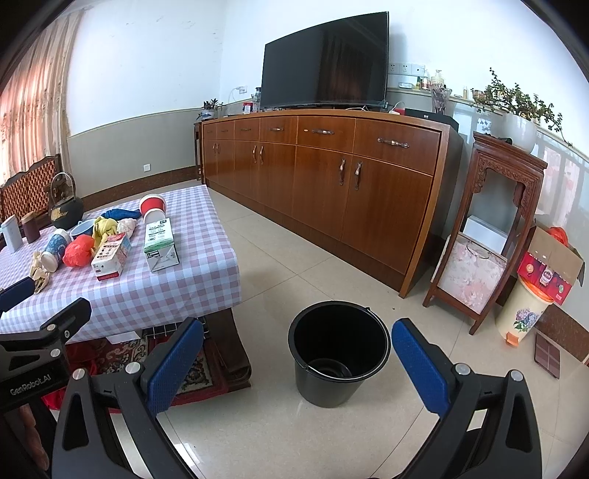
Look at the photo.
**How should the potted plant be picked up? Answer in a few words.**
Hold the pot, keep it upright

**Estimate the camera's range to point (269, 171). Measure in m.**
Close to 1.422 m.

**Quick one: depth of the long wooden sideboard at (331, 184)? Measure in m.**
The long wooden sideboard at (331, 184) sits about 1.079 m away.

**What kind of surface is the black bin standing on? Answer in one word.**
Floor

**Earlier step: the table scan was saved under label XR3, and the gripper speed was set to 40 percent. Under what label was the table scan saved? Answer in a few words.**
Label XR3

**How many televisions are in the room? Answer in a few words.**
Just one

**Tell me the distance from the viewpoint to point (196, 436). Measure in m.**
That's 0.418 m.

